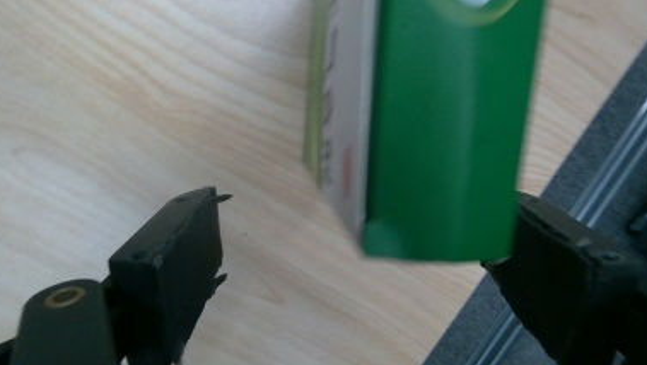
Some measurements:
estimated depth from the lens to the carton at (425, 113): 5.8 centimeters.
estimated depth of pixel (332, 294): 21.4 centimeters.
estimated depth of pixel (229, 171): 19.4 centimeters.
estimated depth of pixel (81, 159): 18.2 centimeters.
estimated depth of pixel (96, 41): 17.4 centimeters.
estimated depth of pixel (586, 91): 21.8 centimeters.
